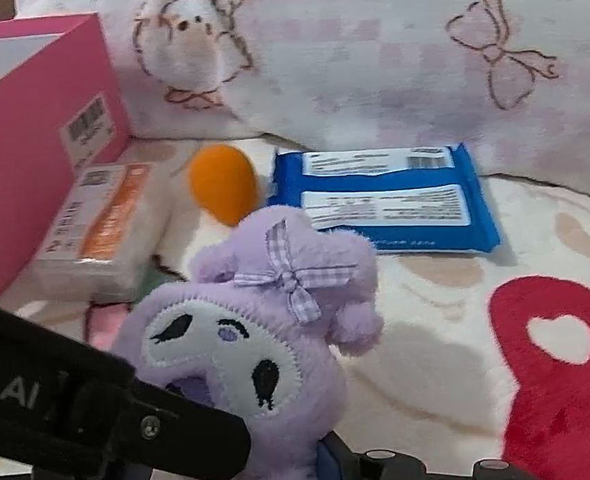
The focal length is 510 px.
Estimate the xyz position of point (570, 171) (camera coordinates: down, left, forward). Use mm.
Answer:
(-52, -187, 314)

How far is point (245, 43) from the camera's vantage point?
0.341m

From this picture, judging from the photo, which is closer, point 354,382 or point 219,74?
point 354,382

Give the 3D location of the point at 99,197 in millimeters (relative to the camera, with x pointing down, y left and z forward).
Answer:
(-27, 113, 288)

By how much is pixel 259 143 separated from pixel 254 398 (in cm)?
26.2

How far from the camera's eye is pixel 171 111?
0.372 m

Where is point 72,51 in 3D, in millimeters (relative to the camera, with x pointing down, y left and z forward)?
(-124, 136, 292)

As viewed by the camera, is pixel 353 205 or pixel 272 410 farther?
pixel 353 205

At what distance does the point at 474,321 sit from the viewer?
24.8 centimetres

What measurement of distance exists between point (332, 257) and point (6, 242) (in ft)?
0.721

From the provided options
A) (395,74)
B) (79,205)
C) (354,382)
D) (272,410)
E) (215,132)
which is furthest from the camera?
(215,132)

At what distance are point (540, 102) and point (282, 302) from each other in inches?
9.82

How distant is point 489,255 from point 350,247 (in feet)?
0.542

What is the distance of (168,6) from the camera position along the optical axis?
345 mm

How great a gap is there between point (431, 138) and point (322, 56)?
0.090 metres

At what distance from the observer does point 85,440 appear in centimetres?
7.1

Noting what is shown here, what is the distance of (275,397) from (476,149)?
0.854 feet

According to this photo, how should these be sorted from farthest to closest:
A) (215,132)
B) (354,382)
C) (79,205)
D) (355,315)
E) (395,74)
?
(215,132) → (395,74) → (79,205) → (354,382) → (355,315)

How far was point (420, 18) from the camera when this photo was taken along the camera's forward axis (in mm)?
306

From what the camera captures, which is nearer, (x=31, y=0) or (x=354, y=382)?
(x=354, y=382)

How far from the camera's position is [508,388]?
218 mm

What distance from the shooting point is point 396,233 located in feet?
0.912

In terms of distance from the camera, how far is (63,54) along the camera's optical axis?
286mm
